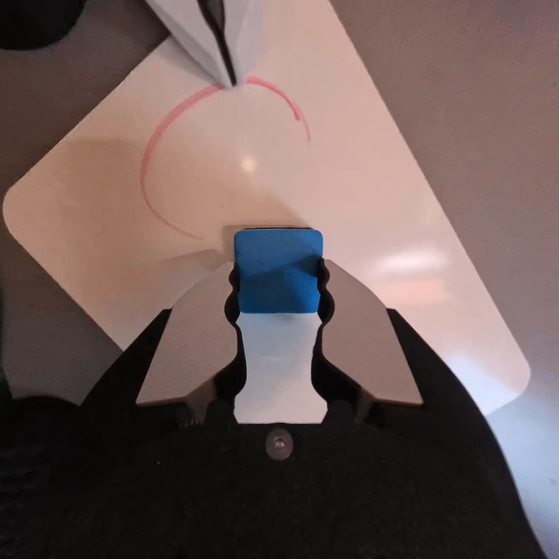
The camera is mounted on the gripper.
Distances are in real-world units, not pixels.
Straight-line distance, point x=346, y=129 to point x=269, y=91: 2.0 inches.
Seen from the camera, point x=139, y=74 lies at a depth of 5.3 inches.
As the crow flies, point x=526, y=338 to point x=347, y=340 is 7.1 inches.
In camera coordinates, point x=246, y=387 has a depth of 6.9 inches.
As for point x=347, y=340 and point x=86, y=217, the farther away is point x=86, y=217.
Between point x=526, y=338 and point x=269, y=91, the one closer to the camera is point x=269, y=91.
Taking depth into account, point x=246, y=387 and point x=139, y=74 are 8.2 inches apart.
